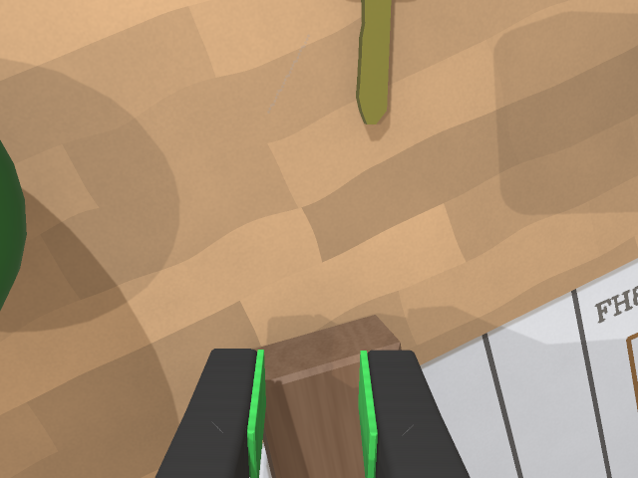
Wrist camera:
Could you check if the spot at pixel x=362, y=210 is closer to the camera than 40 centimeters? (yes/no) yes
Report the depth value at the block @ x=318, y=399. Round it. around 15 centimeters
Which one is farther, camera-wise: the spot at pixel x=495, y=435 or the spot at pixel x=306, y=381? the spot at pixel x=495, y=435
